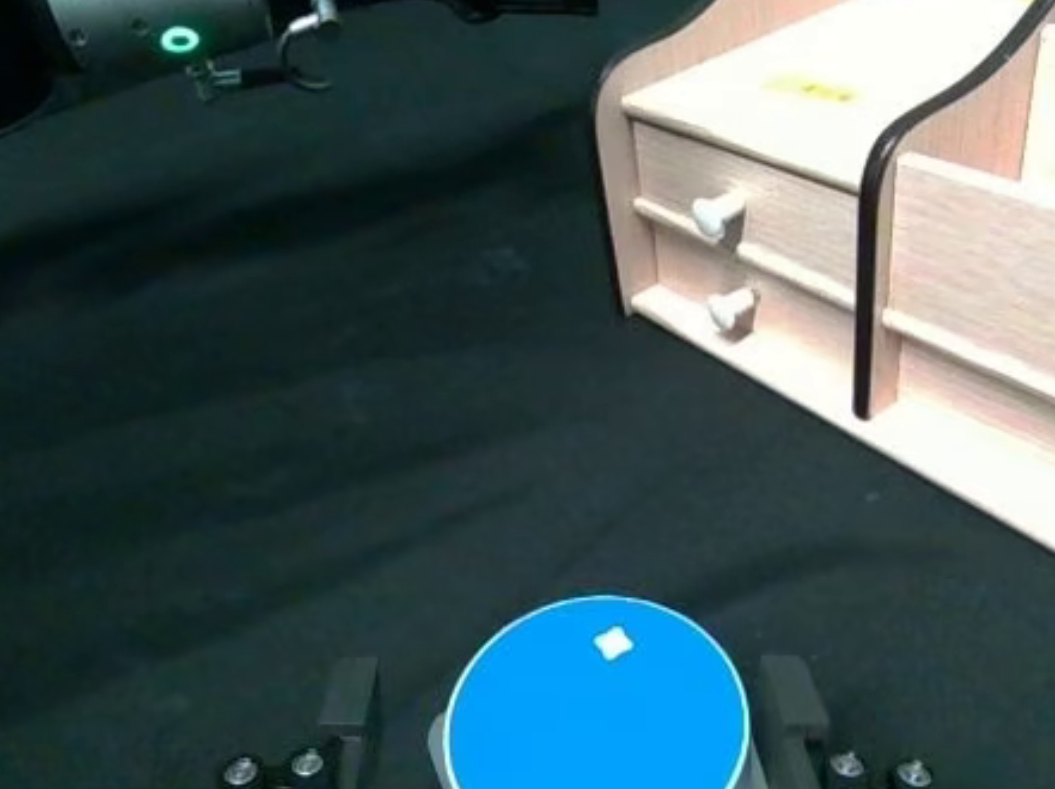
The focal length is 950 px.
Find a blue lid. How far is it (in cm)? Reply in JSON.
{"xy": [596, 723], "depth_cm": 14.8}
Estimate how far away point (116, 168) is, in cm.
60.2
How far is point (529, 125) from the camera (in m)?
0.53
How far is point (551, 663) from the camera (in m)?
0.15
